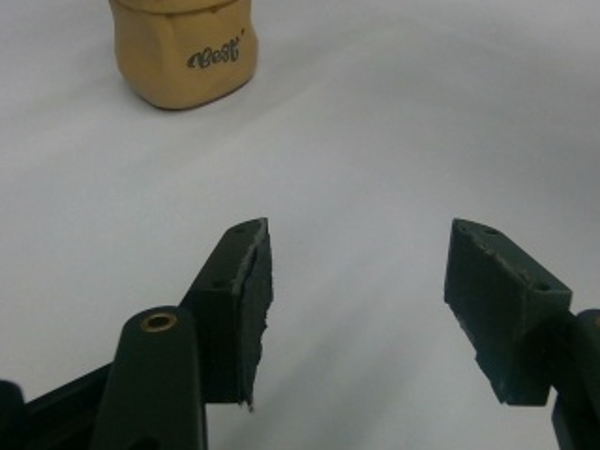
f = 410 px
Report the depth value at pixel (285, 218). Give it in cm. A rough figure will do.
roughly 22 cm

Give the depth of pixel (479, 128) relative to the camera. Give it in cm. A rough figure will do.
roughly 26 cm

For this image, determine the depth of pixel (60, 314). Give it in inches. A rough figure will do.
roughly 7 in

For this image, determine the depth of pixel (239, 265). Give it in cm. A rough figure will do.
roughly 8 cm

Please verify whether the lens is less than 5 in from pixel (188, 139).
nope

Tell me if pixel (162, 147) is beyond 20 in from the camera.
nope

